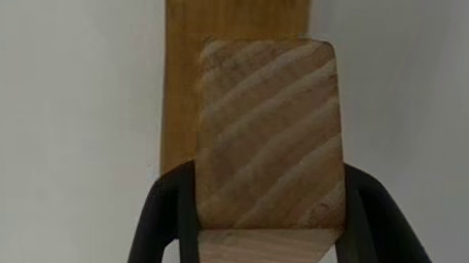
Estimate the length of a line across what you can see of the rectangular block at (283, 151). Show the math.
Actual size ≈ 2.5 cm
Edge pixels: (195, 153), (341, 151)
Size in pixels = √((341 − 195)² + (153 − 151)²) = 146 px
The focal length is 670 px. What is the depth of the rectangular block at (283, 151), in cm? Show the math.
Distance = focal length × actual size / size in pixels = 670 × 2.5 / 146 = 11.5 cm
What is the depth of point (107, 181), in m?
0.203
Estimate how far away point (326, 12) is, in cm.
17.7
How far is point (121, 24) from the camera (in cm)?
18.0
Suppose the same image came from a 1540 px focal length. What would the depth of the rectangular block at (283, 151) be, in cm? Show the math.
Distance = focal length × actual size / size in pixels = 1540 × 2.5 / 146 = 26.4 cm
